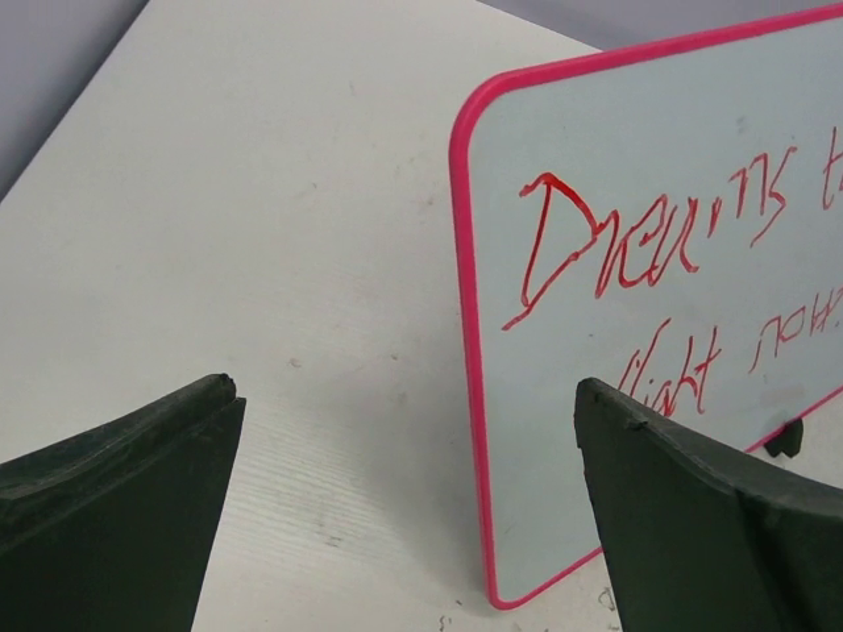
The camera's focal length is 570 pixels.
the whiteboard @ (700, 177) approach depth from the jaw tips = 14.2 cm
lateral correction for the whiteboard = right
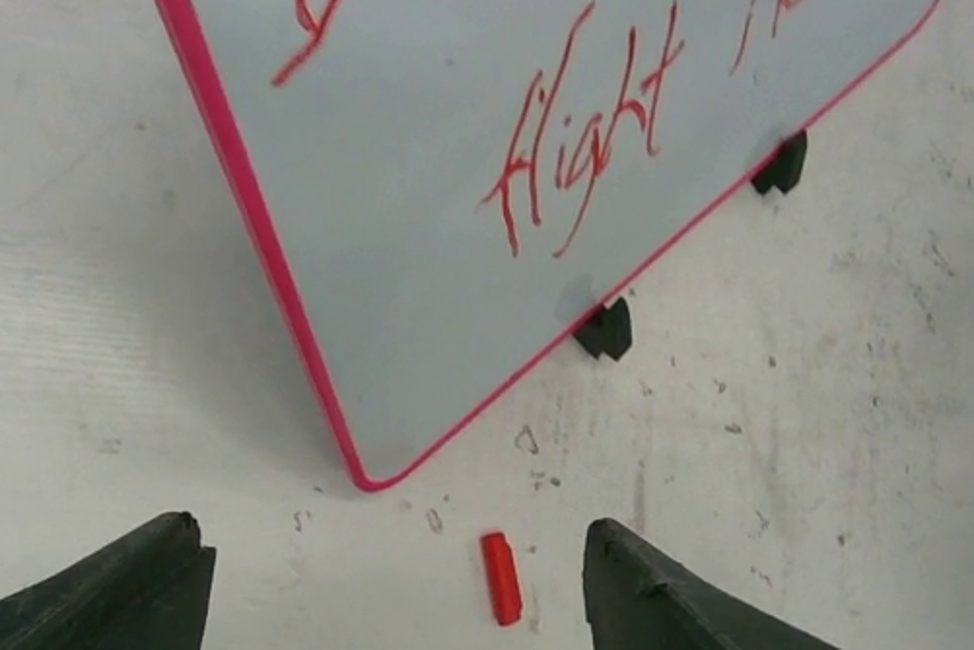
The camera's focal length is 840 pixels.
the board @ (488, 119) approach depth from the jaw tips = 14.8 cm
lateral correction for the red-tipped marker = right
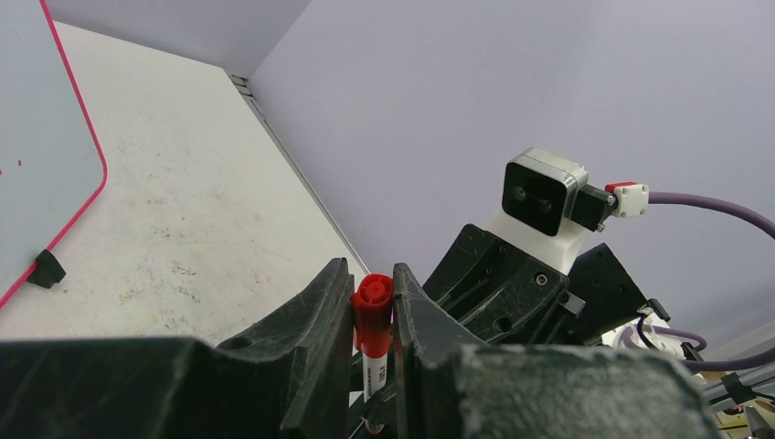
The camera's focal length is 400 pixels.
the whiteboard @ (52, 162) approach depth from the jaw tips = 18.6 cm
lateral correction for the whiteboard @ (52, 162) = left
